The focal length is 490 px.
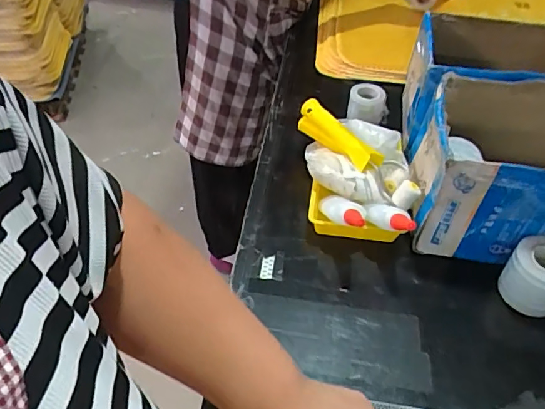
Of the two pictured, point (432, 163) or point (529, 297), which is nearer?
point (529, 297)

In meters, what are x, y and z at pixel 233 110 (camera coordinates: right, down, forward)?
(-0.087, -0.209, 1.085)

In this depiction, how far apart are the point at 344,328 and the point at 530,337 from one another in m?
0.201

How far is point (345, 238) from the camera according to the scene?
0.615 meters

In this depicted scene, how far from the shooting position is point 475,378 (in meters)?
0.496

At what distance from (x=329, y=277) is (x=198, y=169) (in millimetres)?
851

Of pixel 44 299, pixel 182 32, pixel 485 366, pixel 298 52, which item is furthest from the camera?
pixel 182 32

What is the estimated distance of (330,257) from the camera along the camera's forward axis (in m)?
0.601

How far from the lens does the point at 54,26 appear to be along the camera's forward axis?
7.909 feet

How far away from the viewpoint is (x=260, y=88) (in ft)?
3.433

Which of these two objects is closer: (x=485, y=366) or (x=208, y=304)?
(x=208, y=304)

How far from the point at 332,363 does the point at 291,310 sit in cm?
7.4

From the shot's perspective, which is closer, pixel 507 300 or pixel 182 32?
pixel 507 300

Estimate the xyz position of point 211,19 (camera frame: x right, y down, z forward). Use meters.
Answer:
(-0.119, -0.357, 0.937)

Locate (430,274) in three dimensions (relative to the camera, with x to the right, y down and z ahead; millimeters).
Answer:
(187, 82, 582)

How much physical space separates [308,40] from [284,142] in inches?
11.43

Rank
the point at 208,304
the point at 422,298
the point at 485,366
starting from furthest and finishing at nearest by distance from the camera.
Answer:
the point at 422,298 > the point at 485,366 > the point at 208,304

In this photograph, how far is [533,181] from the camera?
0.481 metres

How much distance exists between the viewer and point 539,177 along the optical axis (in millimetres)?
476

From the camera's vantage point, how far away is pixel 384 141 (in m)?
0.636

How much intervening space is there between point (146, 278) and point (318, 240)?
0.965 feet

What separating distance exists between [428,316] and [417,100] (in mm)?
281

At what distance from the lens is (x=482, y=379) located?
49.6 centimetres
